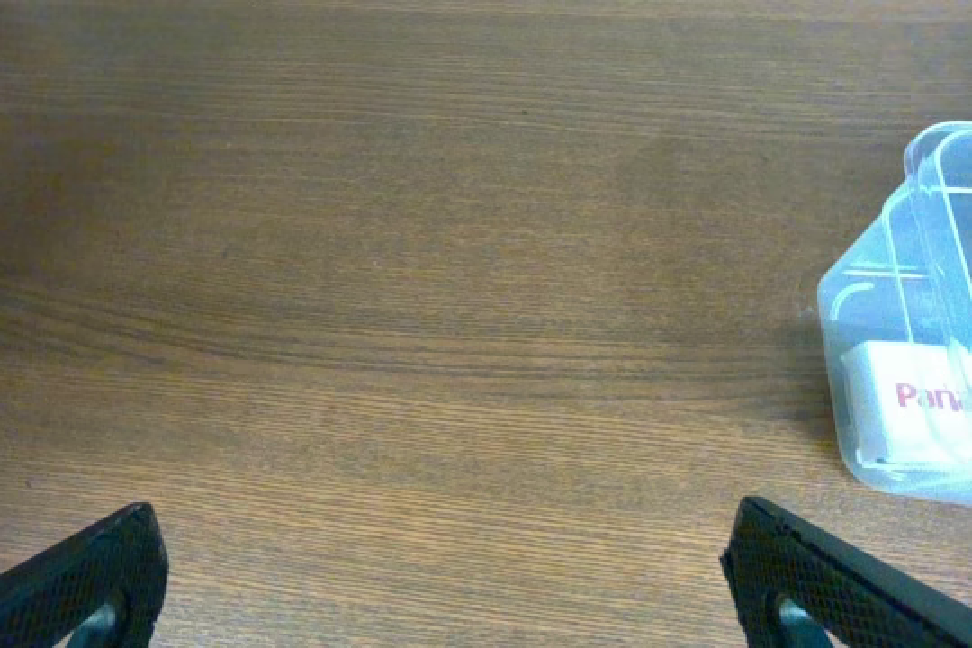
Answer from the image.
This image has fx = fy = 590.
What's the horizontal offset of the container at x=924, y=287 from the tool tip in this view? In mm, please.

189 right

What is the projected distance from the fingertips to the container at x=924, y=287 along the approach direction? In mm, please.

144

